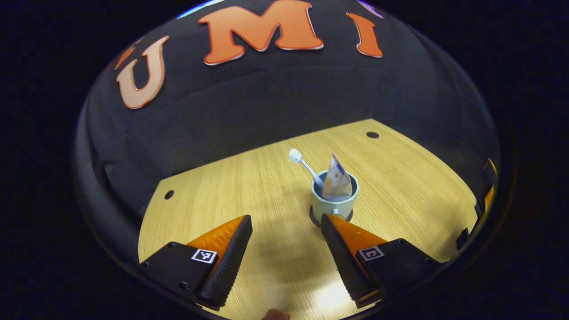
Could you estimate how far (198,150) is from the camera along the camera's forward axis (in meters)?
0.462

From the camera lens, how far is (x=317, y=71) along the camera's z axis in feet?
1.174

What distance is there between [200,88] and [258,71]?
0.184m

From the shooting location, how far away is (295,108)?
44.4 cm

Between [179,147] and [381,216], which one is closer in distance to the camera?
[381,216]

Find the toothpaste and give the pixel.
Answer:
(336, 180)

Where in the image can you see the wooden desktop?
(249, 186)

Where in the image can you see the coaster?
(314, 217)

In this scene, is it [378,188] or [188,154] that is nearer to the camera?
[378,188]

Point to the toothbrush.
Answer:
[304, 165]

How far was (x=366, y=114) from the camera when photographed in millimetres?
519

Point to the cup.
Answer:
(334, 200)

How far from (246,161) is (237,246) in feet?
1.292

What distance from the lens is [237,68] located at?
11.95 inches

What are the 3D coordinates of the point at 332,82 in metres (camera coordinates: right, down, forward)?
(0.164, -0.314, 0.394)

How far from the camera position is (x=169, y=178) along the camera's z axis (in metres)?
0.484

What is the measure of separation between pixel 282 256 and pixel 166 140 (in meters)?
0.551

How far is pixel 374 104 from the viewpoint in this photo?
0.477 meters

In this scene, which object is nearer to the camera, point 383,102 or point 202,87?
point 202,87

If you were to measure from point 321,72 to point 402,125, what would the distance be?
479 millimetres

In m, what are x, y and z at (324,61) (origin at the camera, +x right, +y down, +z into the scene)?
(0.130, -0.372, 0.332)

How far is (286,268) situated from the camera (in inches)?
6.92
